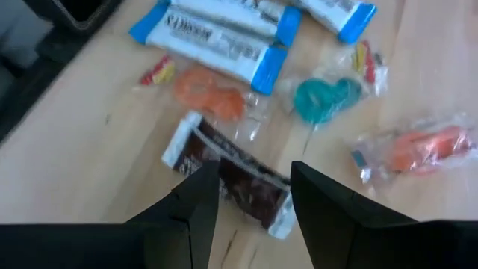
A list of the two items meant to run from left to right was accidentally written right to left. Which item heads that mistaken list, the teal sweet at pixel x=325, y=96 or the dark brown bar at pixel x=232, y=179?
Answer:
the teal sweet
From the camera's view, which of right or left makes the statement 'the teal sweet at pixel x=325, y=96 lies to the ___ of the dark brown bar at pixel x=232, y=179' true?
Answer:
right
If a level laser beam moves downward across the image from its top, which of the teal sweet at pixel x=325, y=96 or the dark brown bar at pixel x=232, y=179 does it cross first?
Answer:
the teal sweet
